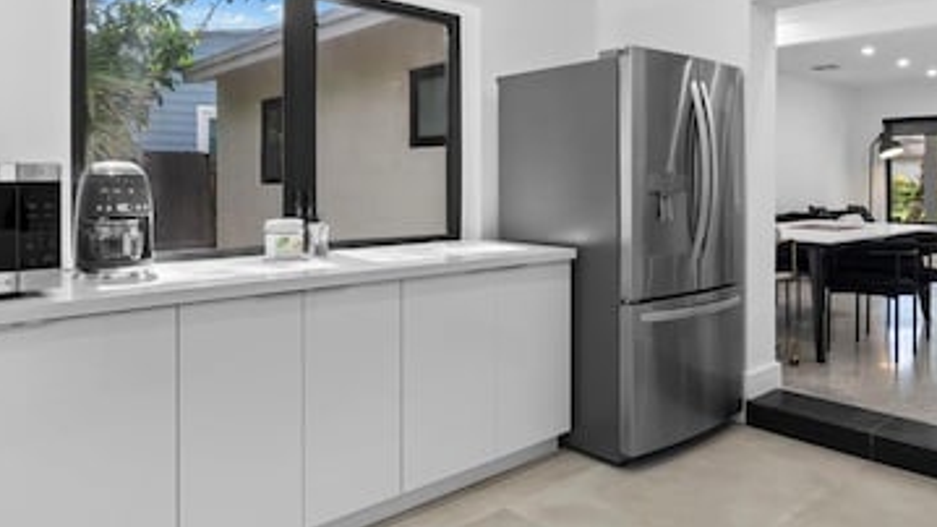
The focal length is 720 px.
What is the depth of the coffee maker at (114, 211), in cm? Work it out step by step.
Endpoints: (113, 159), (113, 278)
True size ≈ 37.7 cm
Size in the image = 278 - 159 = 119 px
Distance from the camera = focal length * true size / size in the image = 720 * 37.7 / 119 = 228.1 cm
